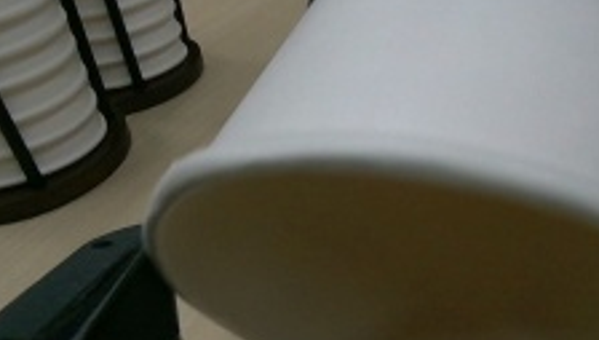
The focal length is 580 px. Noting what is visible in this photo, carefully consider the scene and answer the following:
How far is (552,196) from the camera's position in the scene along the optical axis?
4.8 centimetres

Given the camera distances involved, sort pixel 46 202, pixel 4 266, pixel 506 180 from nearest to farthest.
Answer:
pixel 506 180 < pixel 4 266 < pixel 46 202

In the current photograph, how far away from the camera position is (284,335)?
3.25 inches

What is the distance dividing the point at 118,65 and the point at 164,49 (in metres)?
0.032

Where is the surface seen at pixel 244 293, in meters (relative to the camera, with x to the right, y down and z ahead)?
(-0.007, 0.016, 0.079)

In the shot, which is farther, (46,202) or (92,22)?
(92,22)

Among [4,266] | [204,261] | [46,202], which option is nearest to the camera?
[204,261]

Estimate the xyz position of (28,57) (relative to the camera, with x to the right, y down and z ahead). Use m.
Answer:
(-0.120, -0.050, 0.284)

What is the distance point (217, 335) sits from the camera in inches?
8.69

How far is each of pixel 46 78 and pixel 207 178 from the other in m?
0.257

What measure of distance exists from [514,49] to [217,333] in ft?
0.615

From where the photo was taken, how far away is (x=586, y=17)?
6.3cm

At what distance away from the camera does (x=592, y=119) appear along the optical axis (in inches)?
2.10

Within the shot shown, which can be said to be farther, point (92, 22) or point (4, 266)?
point (92, 22)

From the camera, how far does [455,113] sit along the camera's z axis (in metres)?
0.053

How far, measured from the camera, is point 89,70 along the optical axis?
0.327 meters

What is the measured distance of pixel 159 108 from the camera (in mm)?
378

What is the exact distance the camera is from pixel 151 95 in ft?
1.233

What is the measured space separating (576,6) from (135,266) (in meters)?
0.065

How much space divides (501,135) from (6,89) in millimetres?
272

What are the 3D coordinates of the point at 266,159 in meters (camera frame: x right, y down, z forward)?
(-0.003, -0.001, 0.058)

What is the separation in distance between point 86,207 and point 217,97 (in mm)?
113

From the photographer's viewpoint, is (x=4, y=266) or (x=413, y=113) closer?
(x=413, y=113)
